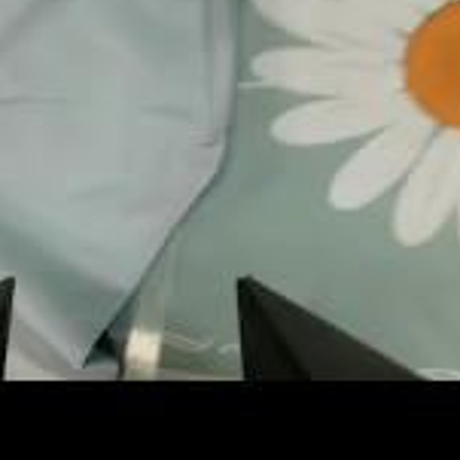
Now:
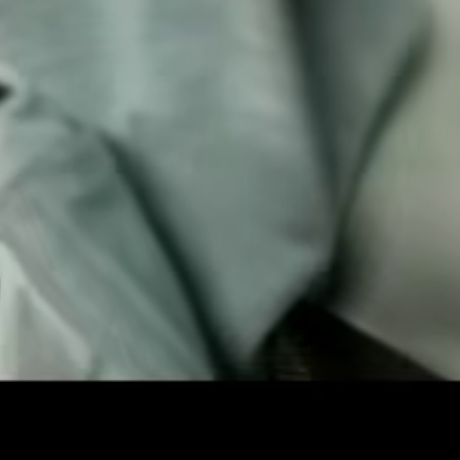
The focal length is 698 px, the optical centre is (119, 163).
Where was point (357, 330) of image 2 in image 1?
on the gripper
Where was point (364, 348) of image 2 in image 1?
on the gripper
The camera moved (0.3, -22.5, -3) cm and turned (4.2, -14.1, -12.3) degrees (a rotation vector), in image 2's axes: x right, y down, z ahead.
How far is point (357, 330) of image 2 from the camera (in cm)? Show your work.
In image 1: it moves with the camera, so can't triangulate
Depth by eye ~ 15.4 cm
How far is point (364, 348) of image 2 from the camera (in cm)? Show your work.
In image 1: it moves with the camera, so can't triangulate
Depth by eye ~ 14.5 cm
